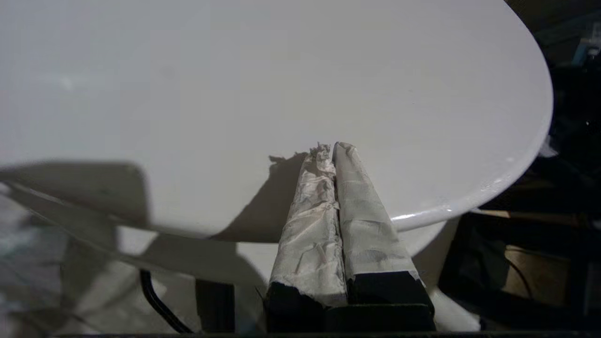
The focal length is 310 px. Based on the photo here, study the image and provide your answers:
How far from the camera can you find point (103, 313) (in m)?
0.684

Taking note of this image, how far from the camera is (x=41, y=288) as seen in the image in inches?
24.52

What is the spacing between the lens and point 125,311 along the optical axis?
27.48 inches

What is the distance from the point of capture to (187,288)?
30.07 inches

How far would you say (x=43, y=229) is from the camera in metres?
0.634

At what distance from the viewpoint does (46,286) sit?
628 millimetres

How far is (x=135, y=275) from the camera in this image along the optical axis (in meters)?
0.713

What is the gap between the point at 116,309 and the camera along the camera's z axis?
2.274 feet

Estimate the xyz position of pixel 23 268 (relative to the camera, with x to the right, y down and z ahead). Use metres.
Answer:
(-0.554, 0.187, 0.608)

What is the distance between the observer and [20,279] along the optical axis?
0.605 metres
